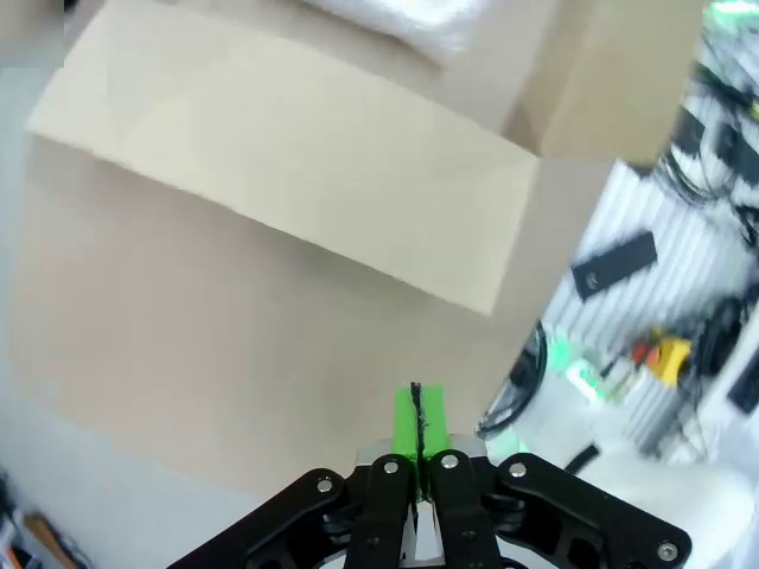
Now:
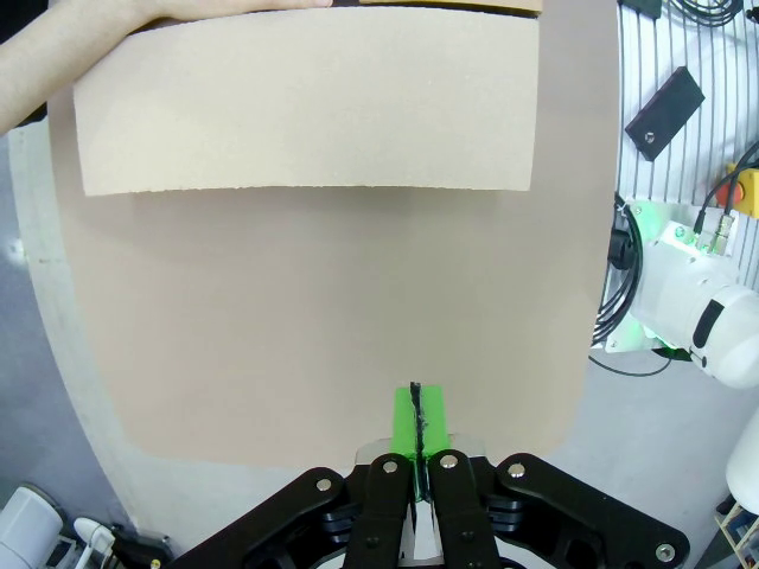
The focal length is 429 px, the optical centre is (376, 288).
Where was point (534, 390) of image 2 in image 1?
hidden
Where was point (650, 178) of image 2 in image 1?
[576, 317]
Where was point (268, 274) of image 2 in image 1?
[198, 273]
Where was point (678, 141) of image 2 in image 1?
[617, 293]
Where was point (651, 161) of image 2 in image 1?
[583, 303]
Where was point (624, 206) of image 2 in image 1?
[541, 333]
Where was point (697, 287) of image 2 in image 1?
[584, 426]
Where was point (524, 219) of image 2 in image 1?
[447, 315]
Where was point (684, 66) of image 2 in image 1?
[651, 230]
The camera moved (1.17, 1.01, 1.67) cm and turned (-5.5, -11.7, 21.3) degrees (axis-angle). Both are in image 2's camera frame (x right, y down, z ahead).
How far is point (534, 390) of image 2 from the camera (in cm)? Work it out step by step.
Same point in image 1: hidden, so can't triangulate
Estimated depth ≈ 46.8 cm
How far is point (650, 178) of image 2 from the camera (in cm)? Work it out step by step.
Same point in image 1: (576, 317)
Lens distortion: too large to triangulate
Estimated depth ≈ 51.1 cm
